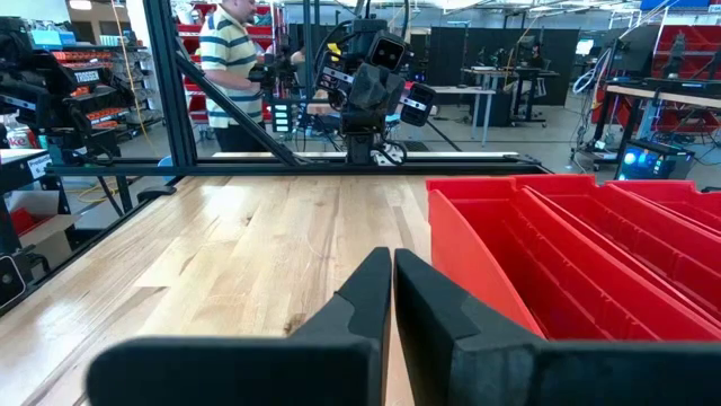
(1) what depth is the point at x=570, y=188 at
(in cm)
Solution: Approx. 42.2 centimeters.
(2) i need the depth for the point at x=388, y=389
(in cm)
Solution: Approx. 27.7 centimeters.
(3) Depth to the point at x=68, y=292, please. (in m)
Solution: Approx. 0.386 meters.
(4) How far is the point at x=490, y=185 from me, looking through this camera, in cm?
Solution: Approx. 42.0 centimeters.
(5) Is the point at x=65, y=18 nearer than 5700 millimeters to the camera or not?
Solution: Yes.
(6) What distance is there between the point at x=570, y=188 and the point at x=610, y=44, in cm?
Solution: Approx. 431.9 centimeters.
